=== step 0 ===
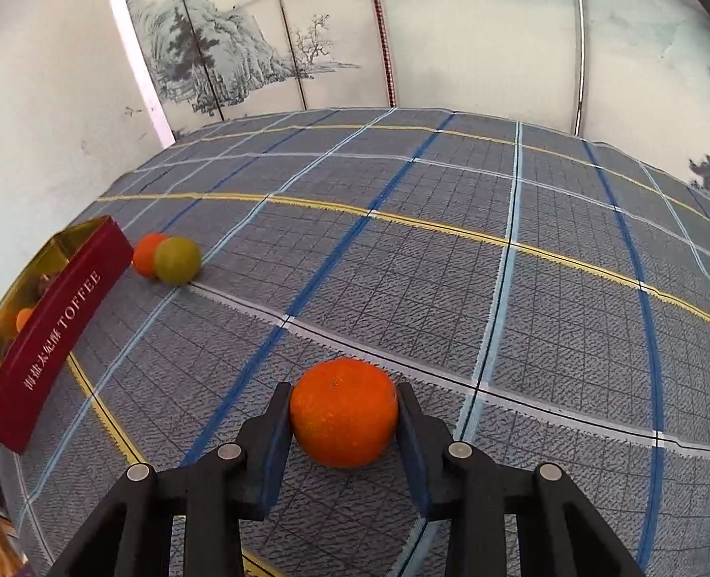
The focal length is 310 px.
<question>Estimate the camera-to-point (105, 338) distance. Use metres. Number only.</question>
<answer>0.182</answer>
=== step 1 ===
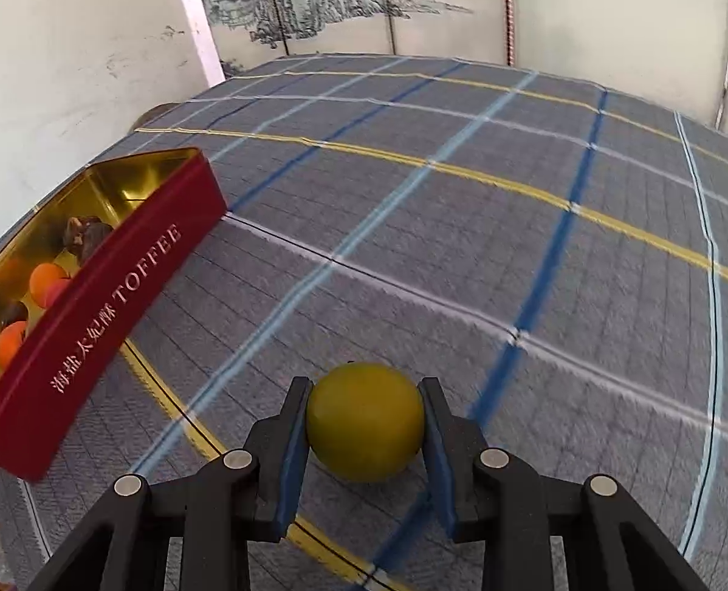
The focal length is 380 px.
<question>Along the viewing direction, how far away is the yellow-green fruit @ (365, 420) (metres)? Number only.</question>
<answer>0.092</answer>
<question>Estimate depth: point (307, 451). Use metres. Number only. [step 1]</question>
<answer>0.097</answer>
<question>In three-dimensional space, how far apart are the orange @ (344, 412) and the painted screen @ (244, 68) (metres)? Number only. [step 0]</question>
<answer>1.436</answer>
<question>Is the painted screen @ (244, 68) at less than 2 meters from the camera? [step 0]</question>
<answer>Yes.</answer>
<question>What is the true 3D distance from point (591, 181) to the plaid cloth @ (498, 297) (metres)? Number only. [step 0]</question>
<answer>0.229</answer>
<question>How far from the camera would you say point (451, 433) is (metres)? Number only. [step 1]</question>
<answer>0.083</answer>
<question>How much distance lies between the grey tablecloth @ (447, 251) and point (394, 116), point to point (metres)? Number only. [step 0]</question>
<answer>0.339</answer>
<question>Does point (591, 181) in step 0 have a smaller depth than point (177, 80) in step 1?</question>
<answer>Yes.</answer>
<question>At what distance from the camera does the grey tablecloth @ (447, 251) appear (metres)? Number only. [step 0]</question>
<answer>0.191</answer>
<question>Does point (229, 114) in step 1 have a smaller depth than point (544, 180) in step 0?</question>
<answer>No.</answer>
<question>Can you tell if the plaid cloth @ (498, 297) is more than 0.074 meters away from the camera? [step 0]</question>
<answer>Yes.</answer>
